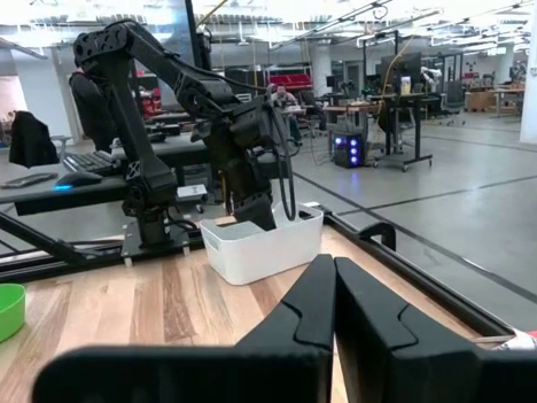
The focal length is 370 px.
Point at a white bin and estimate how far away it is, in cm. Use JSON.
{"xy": [251, 253], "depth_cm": 56.9}
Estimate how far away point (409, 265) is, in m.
0.595
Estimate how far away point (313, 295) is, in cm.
7.7
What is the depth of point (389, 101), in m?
4.716
